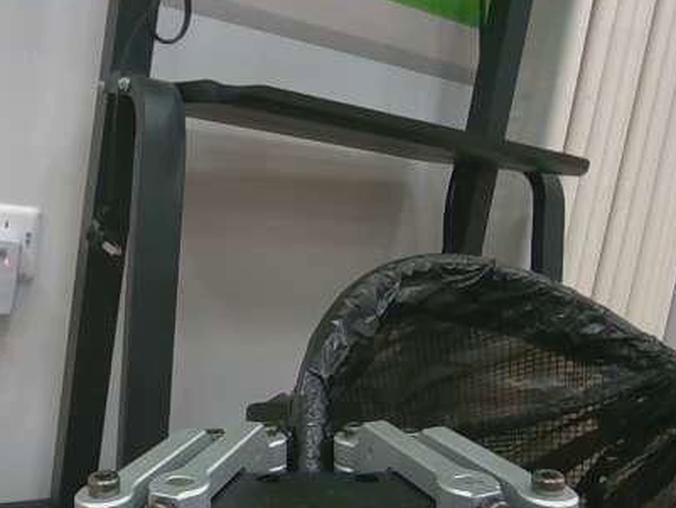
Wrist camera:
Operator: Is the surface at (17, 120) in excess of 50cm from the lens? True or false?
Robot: True
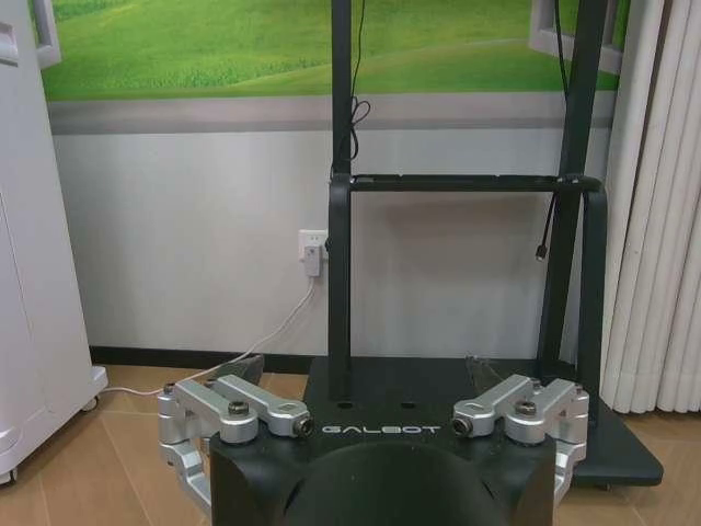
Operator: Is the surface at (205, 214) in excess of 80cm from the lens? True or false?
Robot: True
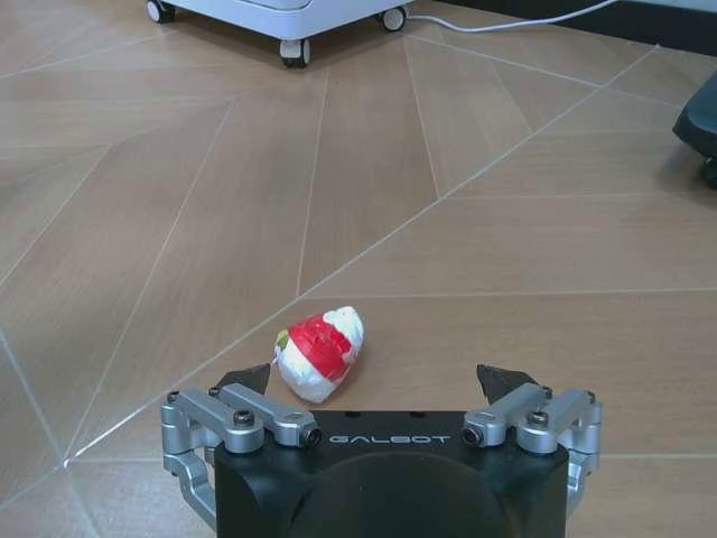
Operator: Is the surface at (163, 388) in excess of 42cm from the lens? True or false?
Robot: False
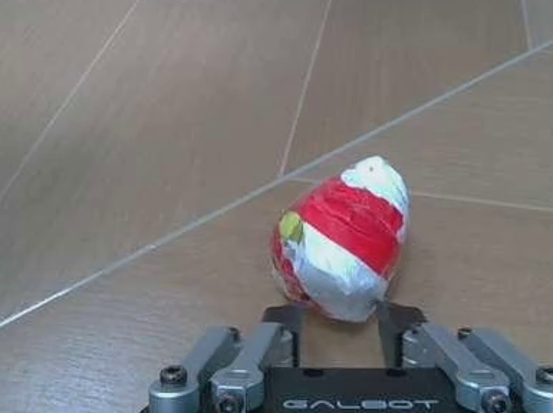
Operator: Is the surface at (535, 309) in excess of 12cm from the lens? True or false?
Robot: True
